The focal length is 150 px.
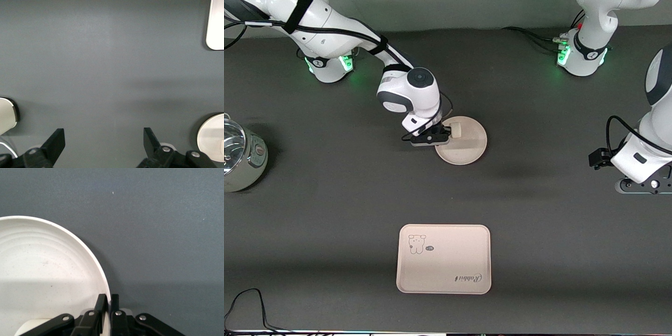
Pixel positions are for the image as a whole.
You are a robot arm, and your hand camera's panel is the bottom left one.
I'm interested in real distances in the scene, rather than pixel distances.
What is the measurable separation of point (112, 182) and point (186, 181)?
0.284 feet

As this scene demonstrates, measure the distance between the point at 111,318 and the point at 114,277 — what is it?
0.218ft

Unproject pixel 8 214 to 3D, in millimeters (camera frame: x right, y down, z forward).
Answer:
(-126, -46, 179)

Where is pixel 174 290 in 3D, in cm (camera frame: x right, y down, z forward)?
(7.5, 4.7, 17.3)

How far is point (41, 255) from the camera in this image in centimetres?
17.6

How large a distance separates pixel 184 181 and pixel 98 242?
122 millimetres

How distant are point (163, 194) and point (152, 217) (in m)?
0.030

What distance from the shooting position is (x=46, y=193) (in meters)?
0.175

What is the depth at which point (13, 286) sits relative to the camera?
7.14 inches

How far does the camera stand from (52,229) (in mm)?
168

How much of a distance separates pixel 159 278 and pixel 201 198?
0.105 m

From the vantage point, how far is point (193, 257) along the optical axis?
6.67 inches

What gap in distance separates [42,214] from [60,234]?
36mm

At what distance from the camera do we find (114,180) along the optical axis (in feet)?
0.557

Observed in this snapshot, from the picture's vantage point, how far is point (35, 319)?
18.3 cm

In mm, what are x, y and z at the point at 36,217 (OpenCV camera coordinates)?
(-84, -38, 163)

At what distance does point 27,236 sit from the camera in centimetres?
17.2

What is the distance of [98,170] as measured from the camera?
0.170 metres
